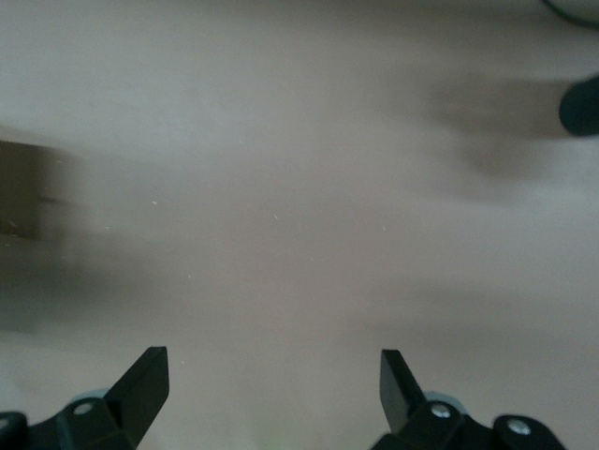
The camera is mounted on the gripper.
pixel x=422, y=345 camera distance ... 67.0 centimeters
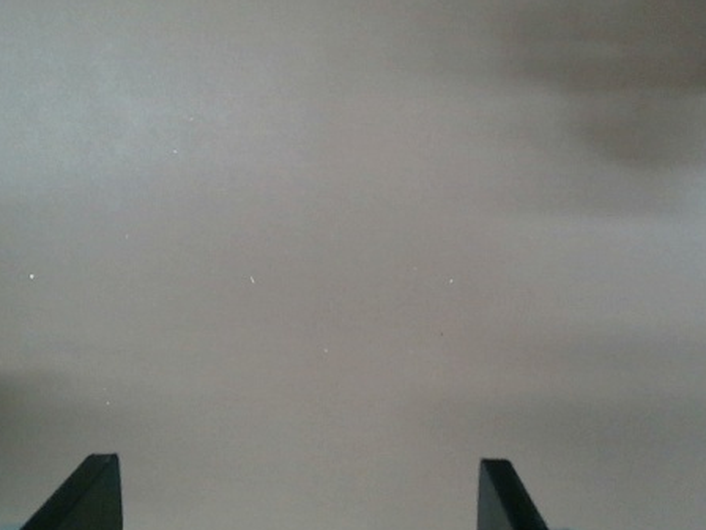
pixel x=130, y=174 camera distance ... 58.7 centimeters
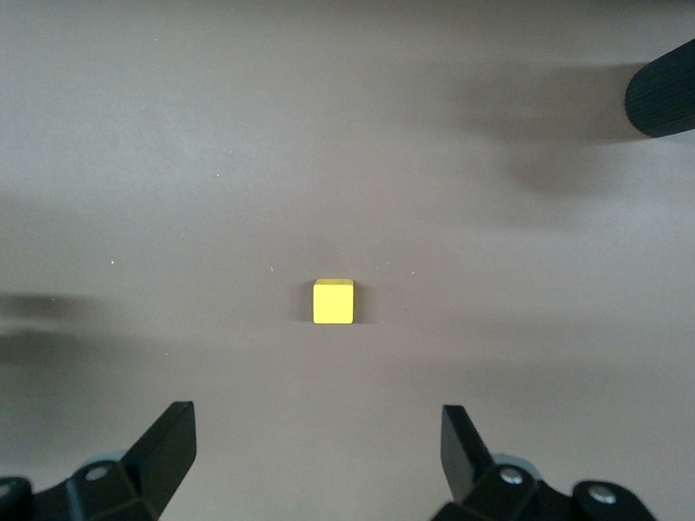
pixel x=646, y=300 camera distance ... 56.9 centimeters
